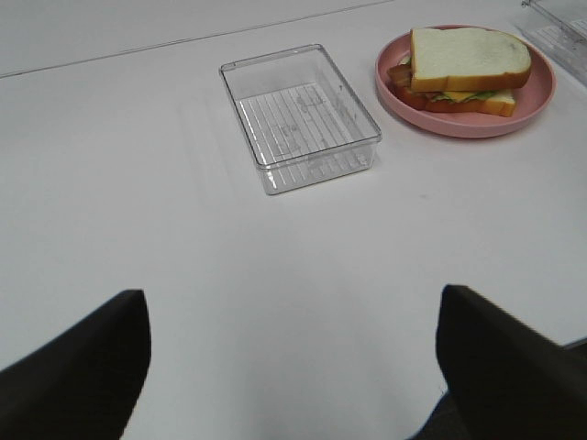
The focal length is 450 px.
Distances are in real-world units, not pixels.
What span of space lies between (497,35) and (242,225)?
0.382 meters

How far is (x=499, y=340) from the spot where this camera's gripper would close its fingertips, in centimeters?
5.1

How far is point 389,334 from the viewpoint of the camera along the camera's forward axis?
37.2 cm

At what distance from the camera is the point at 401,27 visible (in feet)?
2.240

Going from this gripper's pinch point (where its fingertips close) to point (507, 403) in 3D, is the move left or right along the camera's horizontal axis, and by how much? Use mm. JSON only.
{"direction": "right", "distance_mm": 41}

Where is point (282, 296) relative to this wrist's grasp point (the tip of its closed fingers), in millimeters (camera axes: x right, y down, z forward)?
(-8, 54, 278)

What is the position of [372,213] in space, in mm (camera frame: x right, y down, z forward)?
(82, 13, 456)

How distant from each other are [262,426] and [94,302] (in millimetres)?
184

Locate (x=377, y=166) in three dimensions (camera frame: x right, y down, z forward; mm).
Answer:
(94, -37, 498)

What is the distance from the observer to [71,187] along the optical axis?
1.627ft

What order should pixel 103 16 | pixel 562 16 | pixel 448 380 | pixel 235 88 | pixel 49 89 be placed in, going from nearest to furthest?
pixel 448 380 → pixel 235 88 → pixel 49 89 → pixel 562 16 → pixel 103 16

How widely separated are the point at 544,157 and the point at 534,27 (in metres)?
0.274

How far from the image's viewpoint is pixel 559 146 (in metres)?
0.506

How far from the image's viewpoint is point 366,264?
0.416 meters

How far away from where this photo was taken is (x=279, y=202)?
0.470 metres

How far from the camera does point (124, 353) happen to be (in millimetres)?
103

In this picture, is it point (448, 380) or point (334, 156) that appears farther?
point (334, 156)

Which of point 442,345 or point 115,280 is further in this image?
point 115,280

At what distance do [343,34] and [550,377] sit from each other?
0.664m

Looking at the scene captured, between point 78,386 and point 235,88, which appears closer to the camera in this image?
point 78,386

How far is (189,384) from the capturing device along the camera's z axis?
35.3cm

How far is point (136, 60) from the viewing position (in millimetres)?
654

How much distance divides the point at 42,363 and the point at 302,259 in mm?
347

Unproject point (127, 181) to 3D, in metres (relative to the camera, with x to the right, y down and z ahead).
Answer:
(-0.181, -0.021, 0.499)

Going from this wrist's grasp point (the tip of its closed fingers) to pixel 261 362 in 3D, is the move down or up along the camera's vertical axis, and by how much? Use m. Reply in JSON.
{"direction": "down", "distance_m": 0.098}

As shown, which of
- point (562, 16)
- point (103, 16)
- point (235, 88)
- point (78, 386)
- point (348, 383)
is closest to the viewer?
point (78, 386)

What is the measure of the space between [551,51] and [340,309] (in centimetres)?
48.2
